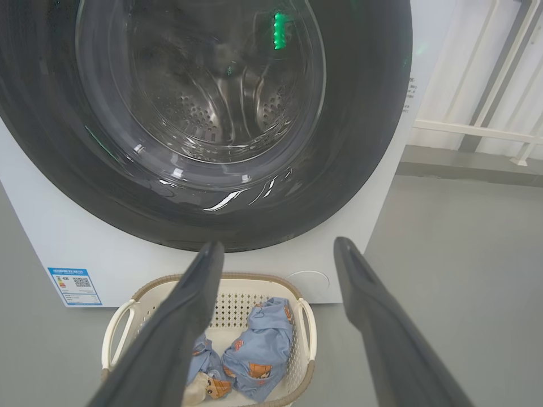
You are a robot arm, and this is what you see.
**Question:** distance camera the surface at (276,185)
Round it. Spell it out.
**Answer:** forty-one centimetres

**Question:** Find the distance between the surface at (540,216) and the camera. Round it. Spell it out.
**Answer:** one hundred three centimetres

**Question:** So how far away from us is the surface at (309,131) in this picture? Round it. Spell it out.
**Answer:** thirty-nine centimetres

**Question:** From the camera's point of view, is the surface at (49,199) or the surface at (537,31) farther away?
**Answer:** the surface at (537,31)

**Question:** Distance between the surface at (540,216) and the surface at (276,185) please
Round it. Spell it out.
**Answer:** one hundred twenty-four centimetres

**Question:** depth from camera for the surface at (104,224)
Round it. Spell it out.
**Answer:** forty-four centimetres

